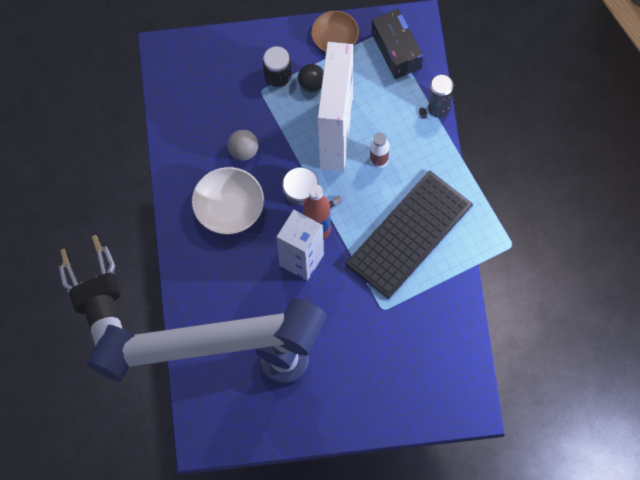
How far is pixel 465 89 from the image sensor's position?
526.7cm

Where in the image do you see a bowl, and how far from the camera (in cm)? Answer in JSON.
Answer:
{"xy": [228, 200], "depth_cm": 431.1}

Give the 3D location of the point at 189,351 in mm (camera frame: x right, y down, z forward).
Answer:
(-270, 231, 3864)

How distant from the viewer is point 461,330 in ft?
13.763

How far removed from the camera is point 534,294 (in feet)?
16.564

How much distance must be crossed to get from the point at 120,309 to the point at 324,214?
109.1 centimetres

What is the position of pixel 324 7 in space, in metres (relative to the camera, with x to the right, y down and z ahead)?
(0.013, -0.668, 5.365)

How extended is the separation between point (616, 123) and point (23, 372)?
5.817 ft

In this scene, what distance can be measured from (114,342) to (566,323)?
1578 mm

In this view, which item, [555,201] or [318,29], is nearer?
[318,29]

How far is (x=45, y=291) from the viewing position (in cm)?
507.6

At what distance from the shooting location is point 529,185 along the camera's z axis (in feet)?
16.931

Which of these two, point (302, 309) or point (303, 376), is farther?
point (303, 376)

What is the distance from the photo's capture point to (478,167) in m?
5.182

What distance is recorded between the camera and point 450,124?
4.373m

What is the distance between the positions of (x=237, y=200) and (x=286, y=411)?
51.5 cm

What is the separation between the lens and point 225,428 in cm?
412.5

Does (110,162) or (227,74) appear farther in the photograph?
(110,162)
